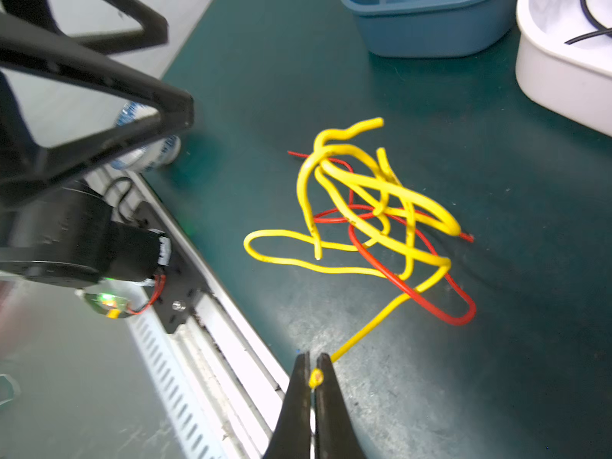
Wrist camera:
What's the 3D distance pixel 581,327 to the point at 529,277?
3.6 cm
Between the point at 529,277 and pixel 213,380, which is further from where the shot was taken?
pixel 213,380
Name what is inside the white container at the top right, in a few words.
A black cord or cable
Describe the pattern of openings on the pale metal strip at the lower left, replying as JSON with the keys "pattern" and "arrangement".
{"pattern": "repeated small slots or holes", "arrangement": "in a line along the strip"}
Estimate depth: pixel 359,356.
21.5 cm
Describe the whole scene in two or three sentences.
A tangle of yellow and red cords or wires lies on a dark green surface, with one yellow end reaching the tip of a dark gripper at the bottom. A blue container and a white container sit along the top edge. On the left are blurry black robot parts, a pale metal rail and a small circuit board with a glowing light.
